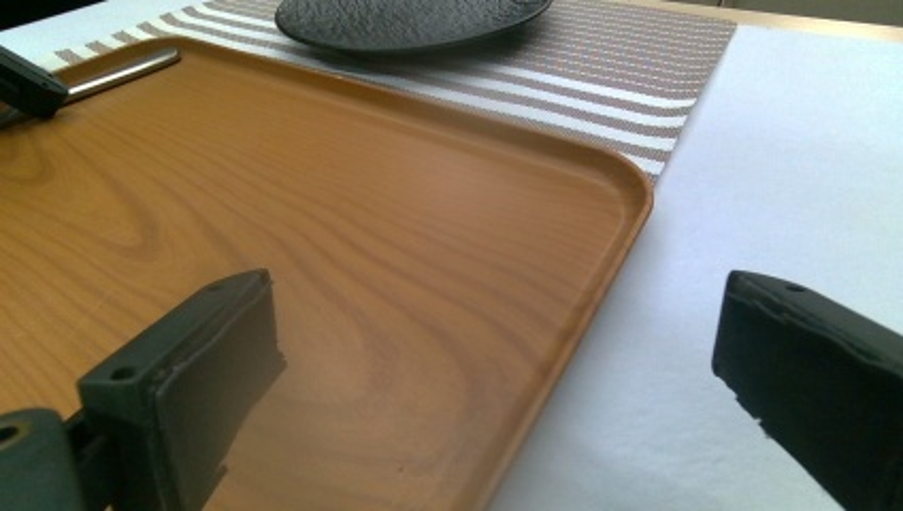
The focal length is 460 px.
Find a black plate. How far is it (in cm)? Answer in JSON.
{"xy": [346, 26], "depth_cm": 34.4}
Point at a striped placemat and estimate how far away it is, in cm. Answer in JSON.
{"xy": [597, 75], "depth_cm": 28.4}
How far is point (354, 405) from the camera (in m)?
0.14
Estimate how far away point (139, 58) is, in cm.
33.5
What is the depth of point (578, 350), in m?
0.15
